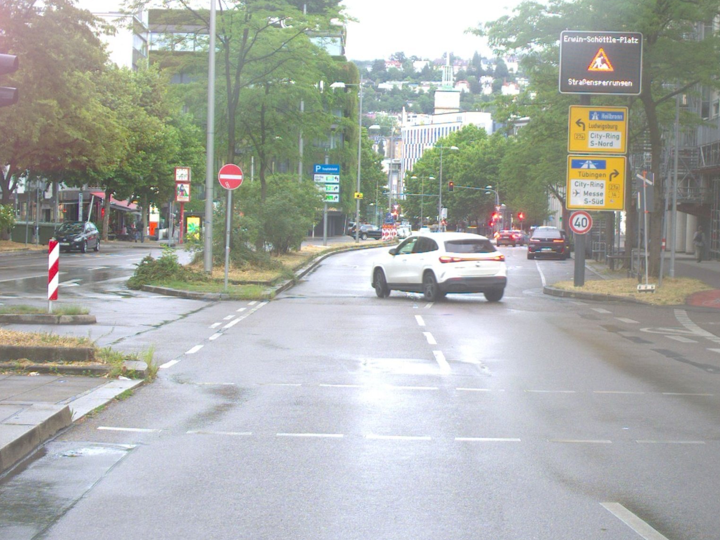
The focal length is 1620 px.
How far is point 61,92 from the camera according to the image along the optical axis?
233ft

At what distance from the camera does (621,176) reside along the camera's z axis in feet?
136

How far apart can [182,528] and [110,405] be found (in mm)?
5593

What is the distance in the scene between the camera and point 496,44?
4162cm

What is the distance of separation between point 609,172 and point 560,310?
8.63 meters

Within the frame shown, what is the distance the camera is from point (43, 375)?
1664 cm

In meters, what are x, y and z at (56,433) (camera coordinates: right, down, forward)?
(-2.18, 1.16, 11.69)

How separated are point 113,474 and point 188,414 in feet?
11.2

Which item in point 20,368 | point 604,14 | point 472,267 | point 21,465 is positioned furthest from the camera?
point 604,14

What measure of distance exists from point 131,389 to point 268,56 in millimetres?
35935

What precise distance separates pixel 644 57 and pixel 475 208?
573 cm

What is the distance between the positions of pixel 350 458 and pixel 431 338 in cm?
1318

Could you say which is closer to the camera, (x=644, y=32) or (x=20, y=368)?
(x=20, y=368)

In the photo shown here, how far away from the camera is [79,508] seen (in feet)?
30.1

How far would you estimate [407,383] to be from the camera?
678 inches

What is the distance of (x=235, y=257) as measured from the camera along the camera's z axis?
4861cm

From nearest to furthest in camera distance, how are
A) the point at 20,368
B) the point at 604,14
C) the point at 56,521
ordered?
the point at 56,521 → the point at 20,368 → the point at 604,14

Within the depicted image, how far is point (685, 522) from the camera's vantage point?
29.7 feet

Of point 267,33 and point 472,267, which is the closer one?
point 472,267

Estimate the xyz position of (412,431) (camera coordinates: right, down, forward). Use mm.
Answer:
(428, 1311, 13205)

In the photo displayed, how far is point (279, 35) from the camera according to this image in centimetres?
5107

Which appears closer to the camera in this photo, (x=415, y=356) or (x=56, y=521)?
(x=56, y=521)

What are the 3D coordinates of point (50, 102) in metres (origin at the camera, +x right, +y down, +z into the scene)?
(-13.47, -7.26, 70.97)
